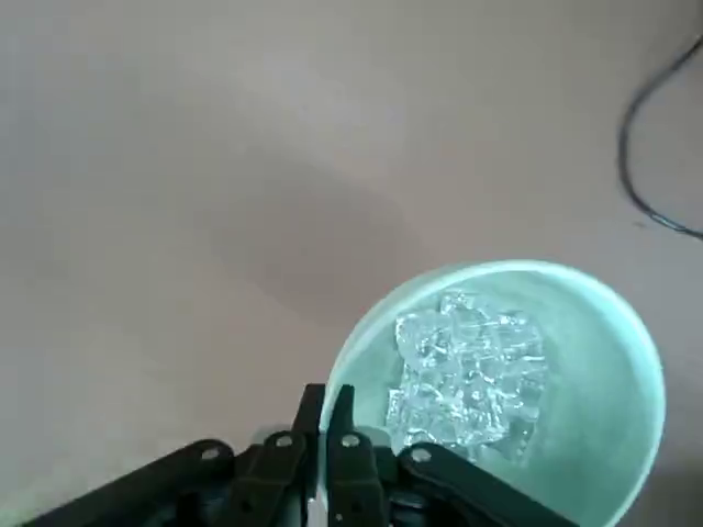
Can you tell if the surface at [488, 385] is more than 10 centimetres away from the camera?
Yes.
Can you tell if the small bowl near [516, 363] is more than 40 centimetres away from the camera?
No.
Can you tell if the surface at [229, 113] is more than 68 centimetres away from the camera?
No.
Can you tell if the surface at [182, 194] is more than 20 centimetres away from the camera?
Yes.
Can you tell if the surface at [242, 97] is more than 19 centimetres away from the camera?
Yes.
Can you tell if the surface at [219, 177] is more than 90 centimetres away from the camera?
No.
